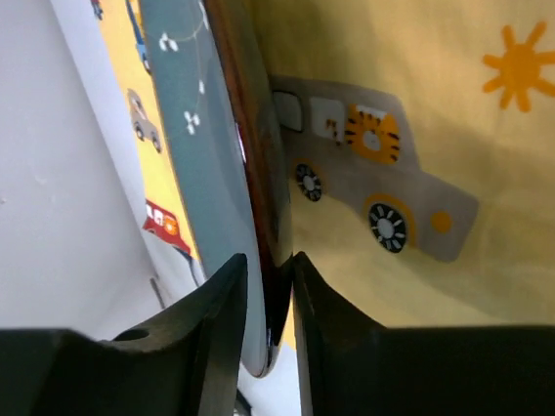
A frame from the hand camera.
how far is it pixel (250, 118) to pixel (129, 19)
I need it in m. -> 0.239 m
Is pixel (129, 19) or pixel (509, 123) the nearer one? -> Pixel (509, 123)
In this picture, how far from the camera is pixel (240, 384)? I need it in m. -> 0.557 m
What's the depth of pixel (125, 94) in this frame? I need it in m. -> 0.402 m
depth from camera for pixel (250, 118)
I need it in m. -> 0.115 m
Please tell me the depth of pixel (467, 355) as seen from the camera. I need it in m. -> 0.031 m
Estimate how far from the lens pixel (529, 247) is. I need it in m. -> 0.100 m
